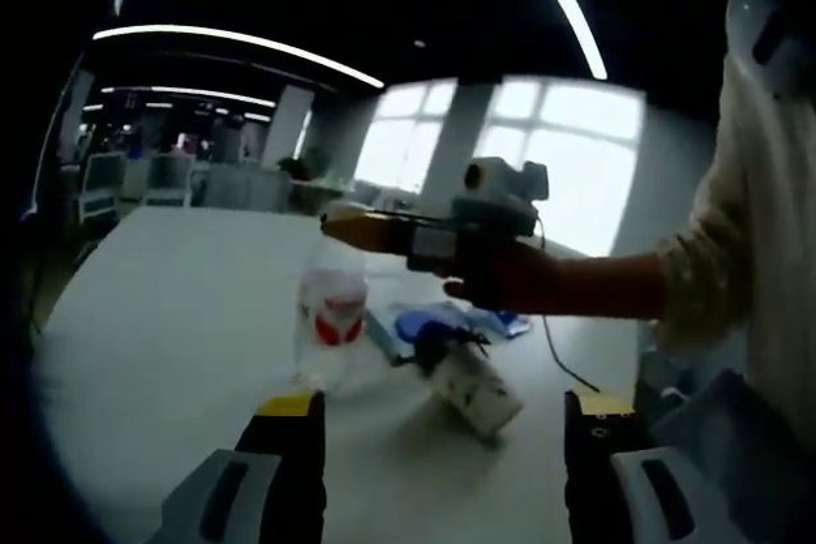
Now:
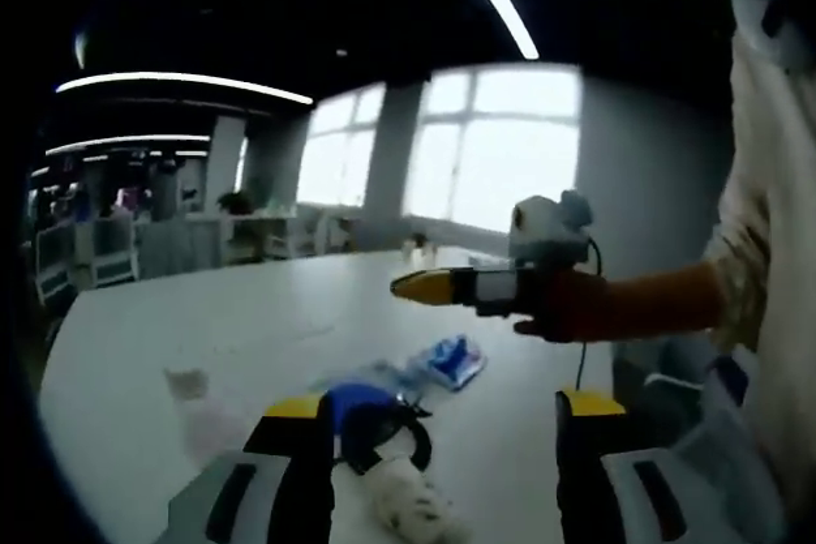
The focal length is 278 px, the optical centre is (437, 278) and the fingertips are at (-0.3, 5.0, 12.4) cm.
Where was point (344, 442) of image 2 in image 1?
[417, 347]
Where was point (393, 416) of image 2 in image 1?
[459, 337]
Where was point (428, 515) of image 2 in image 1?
[499, 390]
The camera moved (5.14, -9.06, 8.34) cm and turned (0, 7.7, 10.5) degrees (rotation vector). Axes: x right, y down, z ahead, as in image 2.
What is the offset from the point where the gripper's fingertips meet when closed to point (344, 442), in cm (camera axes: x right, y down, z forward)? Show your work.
Same point in image 1: (417, 347)
Lens distortion: too large to triangulate
Estimated depth ≈ 26.1 cm
Right of the camera ≈ -10.5 cm
Down from the camera ≈ 18.6 cm
Offset = (right, down, depth) − fingertips = (-10.5, 18.6, 26.1) − (-0.3, 5.0, 12.4) = (-10.2, 13.6, 13.7) cm
Between the fingers? no
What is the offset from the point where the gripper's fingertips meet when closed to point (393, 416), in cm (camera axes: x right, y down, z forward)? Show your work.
Same point in image 1: (459, 337)
Lens distortion: too large to triangulate
Estimated depth ≈ 32.1 cm
Right of the camera ≈ -5.7 cm
Down from the camera ≈ 17.7 cm
Offset = (right, down, depth) − fingertips = (-5.7, 17.7, 32.1) − (-0.3, 5.0, 12.4) = (-5.4, 12.7, 19.7) cm
Between the fingers? no
